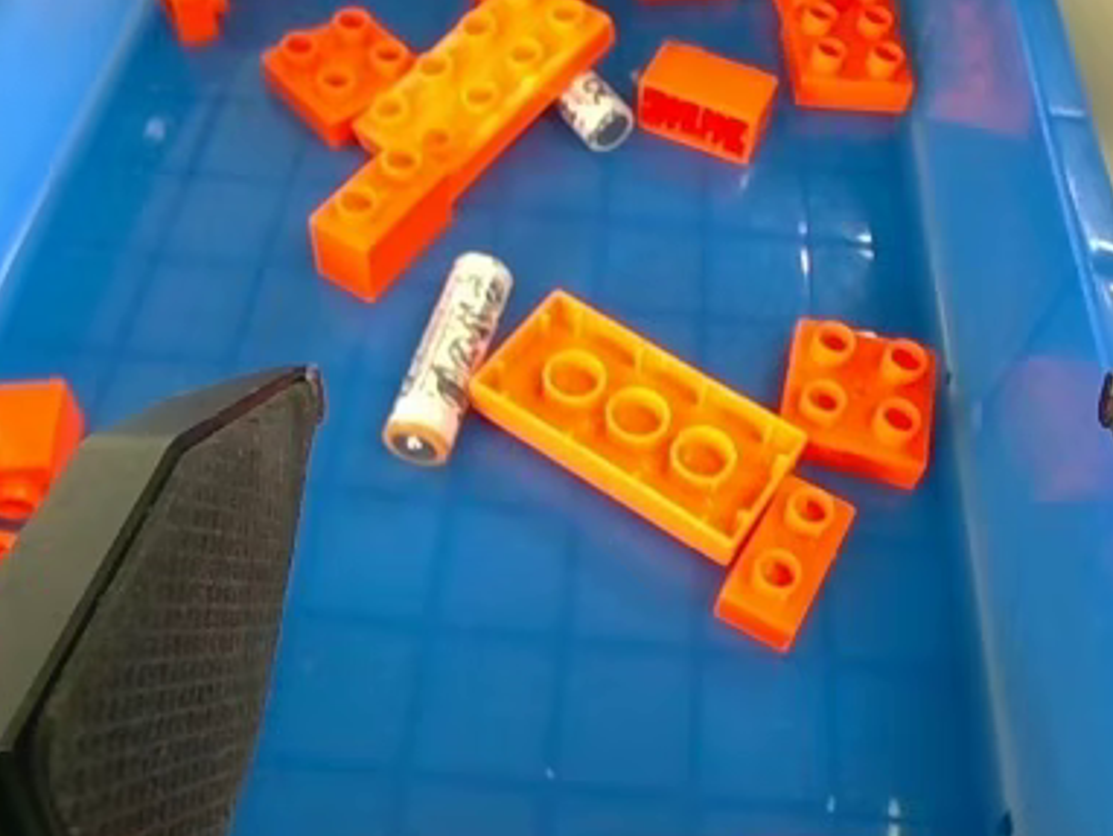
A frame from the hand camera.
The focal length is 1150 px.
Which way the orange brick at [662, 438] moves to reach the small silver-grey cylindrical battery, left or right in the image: left.
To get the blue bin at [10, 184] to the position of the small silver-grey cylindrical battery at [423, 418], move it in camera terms 0.094 metres right, 0.048 metres down and 0.023 metres back.
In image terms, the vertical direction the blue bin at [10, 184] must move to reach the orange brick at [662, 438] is down.
